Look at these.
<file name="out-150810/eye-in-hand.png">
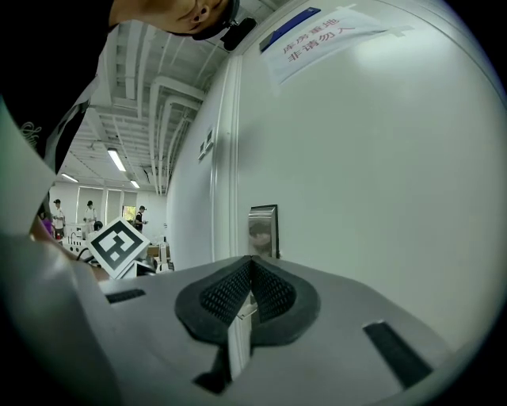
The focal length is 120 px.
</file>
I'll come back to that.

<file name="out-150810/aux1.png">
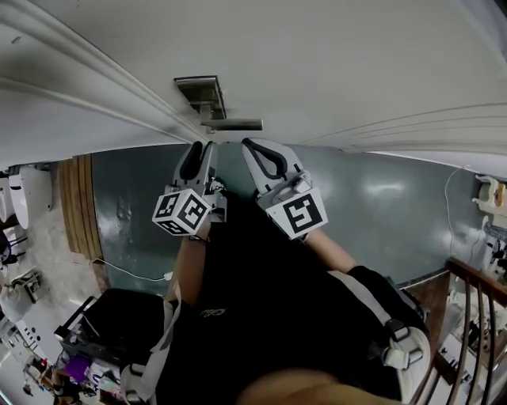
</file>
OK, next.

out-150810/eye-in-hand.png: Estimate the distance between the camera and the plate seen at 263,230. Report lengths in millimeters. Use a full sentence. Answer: The image puts the plate seen at 263,230 at a depth of 211 mm.
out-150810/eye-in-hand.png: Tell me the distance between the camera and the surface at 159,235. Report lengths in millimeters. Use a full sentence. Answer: Relative to the camera, the surface at 159,235 sits at a depth of 3655 mm.
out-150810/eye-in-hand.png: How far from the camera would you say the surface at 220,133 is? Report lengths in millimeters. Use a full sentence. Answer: The distance from the camera to the surface at 220,133 comes out to 381 mm.
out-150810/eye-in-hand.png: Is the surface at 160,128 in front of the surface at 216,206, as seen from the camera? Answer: no
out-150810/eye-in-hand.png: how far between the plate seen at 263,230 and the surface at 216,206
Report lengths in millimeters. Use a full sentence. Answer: The real-world distance between the plate seen at 263,230 and the surface at 216,206 is approximately 189 mm.
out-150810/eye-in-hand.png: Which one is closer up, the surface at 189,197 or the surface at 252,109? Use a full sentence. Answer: Between the surface at 189,197 and the surface at 252,109, the one closer to the camera is the surface at 252,109.
